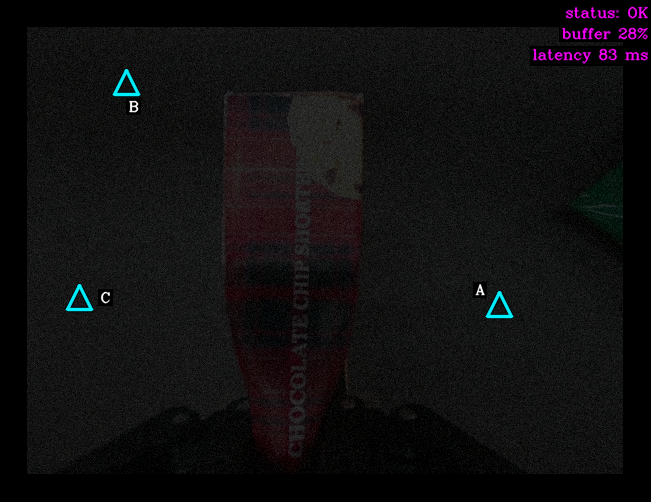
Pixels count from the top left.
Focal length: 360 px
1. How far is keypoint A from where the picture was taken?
32.8 cm
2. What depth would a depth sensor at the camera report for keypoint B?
32.8 cm
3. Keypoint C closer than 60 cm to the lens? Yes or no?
yes
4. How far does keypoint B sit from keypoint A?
39.8 cm
